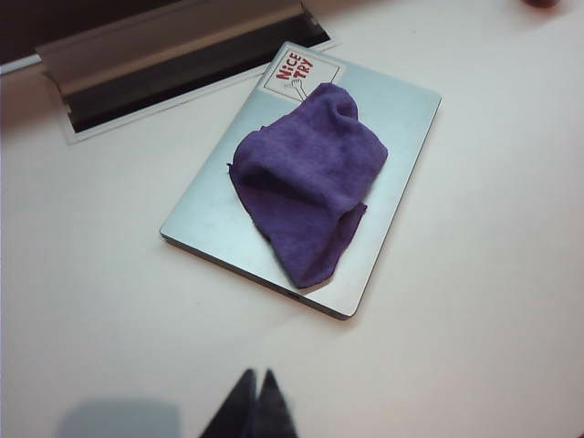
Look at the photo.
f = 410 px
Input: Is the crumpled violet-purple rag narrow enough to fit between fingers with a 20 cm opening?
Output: Yes.
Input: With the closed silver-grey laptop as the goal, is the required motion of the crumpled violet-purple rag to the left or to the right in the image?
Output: right
